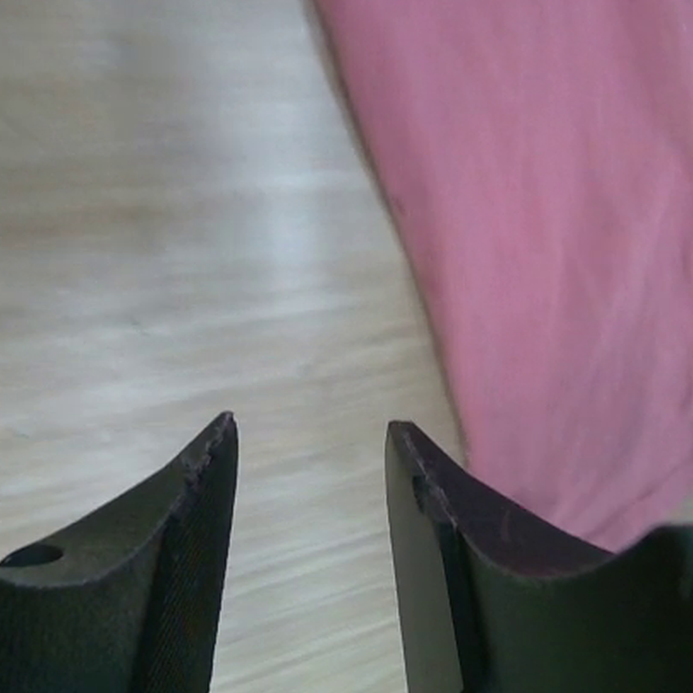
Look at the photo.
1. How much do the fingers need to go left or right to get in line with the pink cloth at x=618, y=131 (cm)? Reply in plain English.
With respect to the gripper tips, the lateral displacement of the pink cloth at x=618, y=131 is 10.7 cm right.
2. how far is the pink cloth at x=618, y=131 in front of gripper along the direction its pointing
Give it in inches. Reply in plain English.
Along the tool axis, the pink cloth at x=618, y=131 sits beyond the tool tip by 5.0 in.
